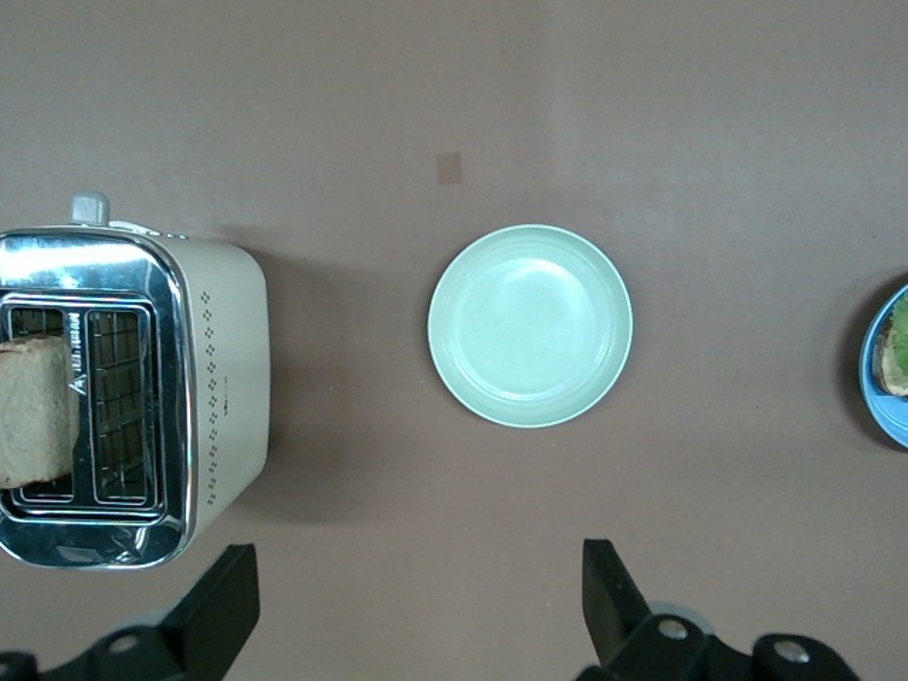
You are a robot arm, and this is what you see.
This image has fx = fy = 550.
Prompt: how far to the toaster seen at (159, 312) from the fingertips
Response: 11.7 inches, roughly.

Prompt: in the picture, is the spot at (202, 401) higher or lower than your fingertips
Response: In the picture, the spot at (202, 401) appears higher than the fingertips.

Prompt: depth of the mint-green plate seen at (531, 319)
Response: Estimated at 21.6 inches.

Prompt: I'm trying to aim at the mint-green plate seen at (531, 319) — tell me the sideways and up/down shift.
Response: Needs 3.2 inches to the right and 2.2 inches up to point at the mint-green plate seen at (531, 319).

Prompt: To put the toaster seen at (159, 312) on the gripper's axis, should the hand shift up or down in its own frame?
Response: In the gripper's own frame, pointing straight at the toaster seen at (159, 312) requires the gripper to move up.

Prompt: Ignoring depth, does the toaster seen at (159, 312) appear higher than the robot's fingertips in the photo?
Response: Yes.

